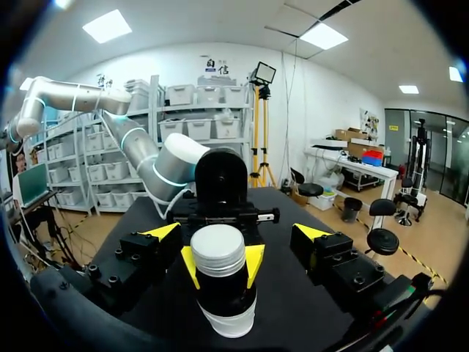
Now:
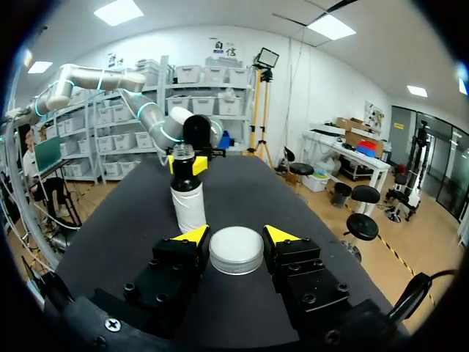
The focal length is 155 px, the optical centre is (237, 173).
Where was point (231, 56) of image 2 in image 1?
[224, 75]
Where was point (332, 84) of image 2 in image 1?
[327, 96]
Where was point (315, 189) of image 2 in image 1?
[323, 207]
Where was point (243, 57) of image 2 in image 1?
[237, 75]
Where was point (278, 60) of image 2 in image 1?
[275, 75]
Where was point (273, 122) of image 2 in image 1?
[273, 142]
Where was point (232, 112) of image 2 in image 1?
[231, 135]
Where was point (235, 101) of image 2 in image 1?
[233, 122]
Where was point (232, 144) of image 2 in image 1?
hidden
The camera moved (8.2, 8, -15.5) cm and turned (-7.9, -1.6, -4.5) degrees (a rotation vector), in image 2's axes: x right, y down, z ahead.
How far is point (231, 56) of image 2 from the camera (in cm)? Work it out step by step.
In image 1: (224, 75)
Lens distortion: too large to triangulate
Estimated depth ≈ 193.2 cm
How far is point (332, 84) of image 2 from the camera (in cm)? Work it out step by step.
In image 1: (327, 96)
Lens distortion: too large to triangulate
Estimated depth ≈ 234.6 cm
